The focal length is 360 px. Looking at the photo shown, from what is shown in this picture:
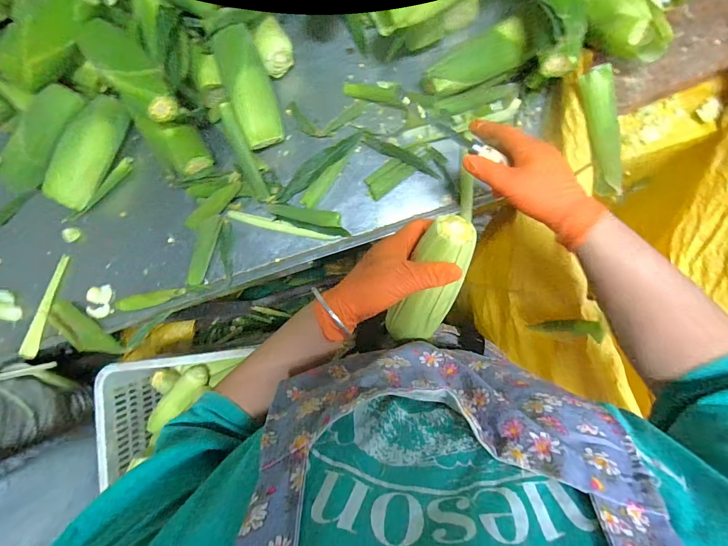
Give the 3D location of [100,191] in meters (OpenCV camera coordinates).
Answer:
(-0.464, -0.144, 0.638)

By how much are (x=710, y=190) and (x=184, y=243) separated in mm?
861

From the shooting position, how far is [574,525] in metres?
0.176

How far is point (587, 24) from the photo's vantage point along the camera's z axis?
467mm

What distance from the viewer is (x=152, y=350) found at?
1.276m

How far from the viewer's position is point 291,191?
1.946 feet

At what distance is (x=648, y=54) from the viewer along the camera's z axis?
0.473 meters

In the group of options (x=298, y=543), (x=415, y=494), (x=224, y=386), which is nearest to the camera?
(x=298, y=543)

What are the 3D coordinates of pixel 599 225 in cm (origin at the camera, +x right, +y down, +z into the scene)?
(23.1, -4.6, 35.4)

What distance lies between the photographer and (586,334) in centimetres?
51.0

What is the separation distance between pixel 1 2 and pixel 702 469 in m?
1.010

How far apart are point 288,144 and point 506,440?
56.8 centimetres

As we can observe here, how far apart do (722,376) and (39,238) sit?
3.110 feet

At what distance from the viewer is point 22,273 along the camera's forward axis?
2.157 ft

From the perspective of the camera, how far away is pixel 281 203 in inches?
23.44

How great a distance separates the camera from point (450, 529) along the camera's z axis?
17.3 cm

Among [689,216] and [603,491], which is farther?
[689,216]

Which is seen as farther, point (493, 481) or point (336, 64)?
point (336, 64)

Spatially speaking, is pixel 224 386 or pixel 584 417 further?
pixel 224 386

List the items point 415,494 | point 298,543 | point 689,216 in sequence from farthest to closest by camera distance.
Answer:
point 689,216 → point 415,494 → point 298,543

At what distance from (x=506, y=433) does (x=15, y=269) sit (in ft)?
2.799

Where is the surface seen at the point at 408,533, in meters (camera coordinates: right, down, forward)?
(0.022, 0.128, 0.178)

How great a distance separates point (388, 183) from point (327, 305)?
30.2 centimetres
